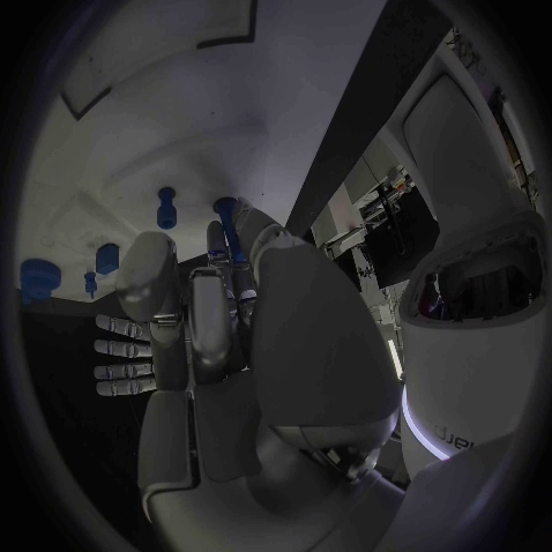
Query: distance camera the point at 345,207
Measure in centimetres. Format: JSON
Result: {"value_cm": 132}
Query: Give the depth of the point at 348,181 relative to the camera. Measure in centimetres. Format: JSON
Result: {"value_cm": 92}
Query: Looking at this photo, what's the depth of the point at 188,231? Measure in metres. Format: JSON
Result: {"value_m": 0.14}
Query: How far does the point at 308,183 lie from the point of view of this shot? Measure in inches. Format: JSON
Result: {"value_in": 6}
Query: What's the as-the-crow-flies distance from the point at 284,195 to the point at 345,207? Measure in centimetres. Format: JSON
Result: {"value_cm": 139}
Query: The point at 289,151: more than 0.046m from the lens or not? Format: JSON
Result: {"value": true}
